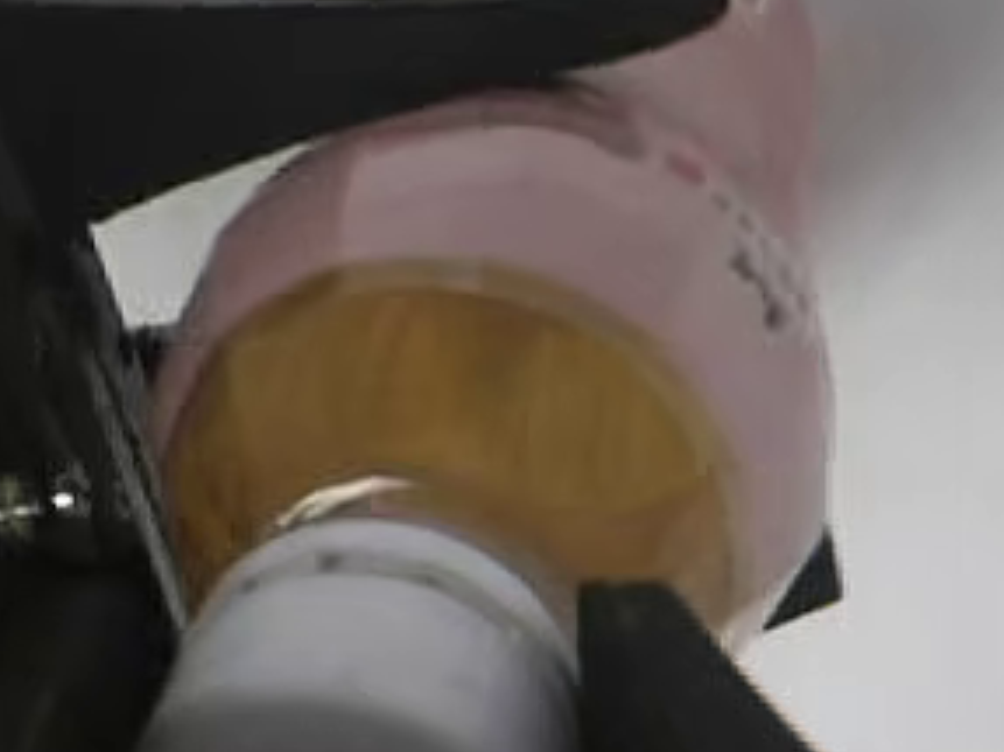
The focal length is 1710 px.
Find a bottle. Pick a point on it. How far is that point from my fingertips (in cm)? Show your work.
Where the fingertips would meet: pixel (362, 702), depth ≈ 12.1 cm
Bottle: pixel (491, 369), depth ≈ 12.3 cm
Ahead = object depth - fingertip depth = 12.3 - 12.1 = 0.2 cm
Right of the fingertips ≈ 0.9 cm
Down from the fingertips ≈ -2.4 cm
Straight-line distance = sqrt(ahead^2 + right^2 + down^2) = sqrt(0.2^2 + 0.9^2 + (-2.4)^2) = 2.6 cm
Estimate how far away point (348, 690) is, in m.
0.097
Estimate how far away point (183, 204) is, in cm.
33.3
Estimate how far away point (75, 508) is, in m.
0.162
